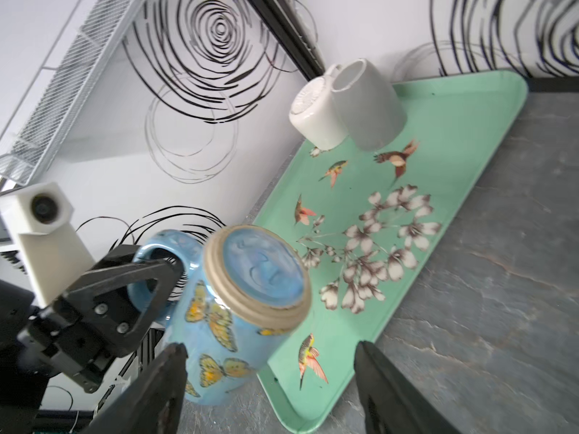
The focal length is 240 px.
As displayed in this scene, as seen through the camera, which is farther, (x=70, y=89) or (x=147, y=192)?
(x=147, y=192)

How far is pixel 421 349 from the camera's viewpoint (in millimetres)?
239

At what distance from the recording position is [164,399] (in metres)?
0.072

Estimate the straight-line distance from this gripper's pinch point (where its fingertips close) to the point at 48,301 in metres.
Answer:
0.172

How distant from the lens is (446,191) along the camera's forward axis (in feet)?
0.935

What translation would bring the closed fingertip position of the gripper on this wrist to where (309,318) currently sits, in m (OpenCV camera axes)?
(0.034, 0.076, 0.229)

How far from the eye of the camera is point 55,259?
0.171m

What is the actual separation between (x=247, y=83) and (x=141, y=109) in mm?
222

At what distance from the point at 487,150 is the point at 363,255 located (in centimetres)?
16.8

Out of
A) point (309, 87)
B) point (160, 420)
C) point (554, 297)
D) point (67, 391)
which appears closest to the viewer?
point (160, 420)

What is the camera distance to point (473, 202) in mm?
266

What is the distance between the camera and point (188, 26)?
1.432 feet

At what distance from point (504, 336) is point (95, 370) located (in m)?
0.321

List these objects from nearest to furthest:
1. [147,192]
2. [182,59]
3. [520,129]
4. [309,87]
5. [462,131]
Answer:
[520,129]
[462,131]
[309,87]
[182,59]
[147,192]

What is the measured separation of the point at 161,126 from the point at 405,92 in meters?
0.445

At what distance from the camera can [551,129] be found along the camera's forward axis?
0.252 m

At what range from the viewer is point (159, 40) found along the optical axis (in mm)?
422

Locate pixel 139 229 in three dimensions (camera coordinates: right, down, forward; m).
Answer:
(-0.337, 0.026, 0.520)

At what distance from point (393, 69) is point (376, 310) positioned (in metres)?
0.385

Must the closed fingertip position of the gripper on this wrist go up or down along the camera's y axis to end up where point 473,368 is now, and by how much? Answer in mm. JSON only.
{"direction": "down", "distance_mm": 66}

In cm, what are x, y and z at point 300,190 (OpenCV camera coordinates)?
(1.8, -4.7, 45.8)

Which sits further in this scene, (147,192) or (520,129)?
(147,192)

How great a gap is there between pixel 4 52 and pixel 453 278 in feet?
2.177

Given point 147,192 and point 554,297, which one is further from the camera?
point 147,192

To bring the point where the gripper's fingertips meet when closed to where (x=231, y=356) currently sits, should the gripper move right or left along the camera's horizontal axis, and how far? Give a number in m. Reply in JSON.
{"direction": "left", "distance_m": 0.025}

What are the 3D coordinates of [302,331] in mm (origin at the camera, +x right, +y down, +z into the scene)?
(16, 140, 322)

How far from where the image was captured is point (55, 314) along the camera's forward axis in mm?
155
